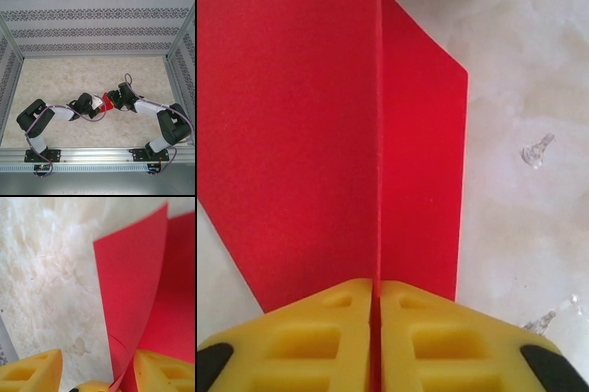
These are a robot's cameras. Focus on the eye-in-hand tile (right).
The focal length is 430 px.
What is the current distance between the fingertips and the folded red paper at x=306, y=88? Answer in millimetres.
70 mm

